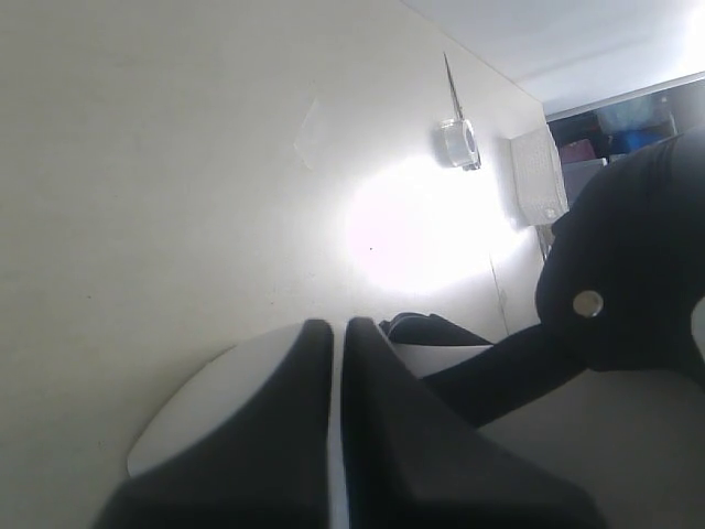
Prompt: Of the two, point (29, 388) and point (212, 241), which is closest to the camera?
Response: point (29, 388)

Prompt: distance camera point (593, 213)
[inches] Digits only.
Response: 7

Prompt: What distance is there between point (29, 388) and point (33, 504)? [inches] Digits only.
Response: 2

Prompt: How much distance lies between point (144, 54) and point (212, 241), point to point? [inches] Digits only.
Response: 5

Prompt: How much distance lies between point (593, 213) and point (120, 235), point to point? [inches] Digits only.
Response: 9

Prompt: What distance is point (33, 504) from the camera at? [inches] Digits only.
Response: 9

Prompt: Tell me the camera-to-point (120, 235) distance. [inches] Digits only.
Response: 12

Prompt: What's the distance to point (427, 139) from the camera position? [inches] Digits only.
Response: 30

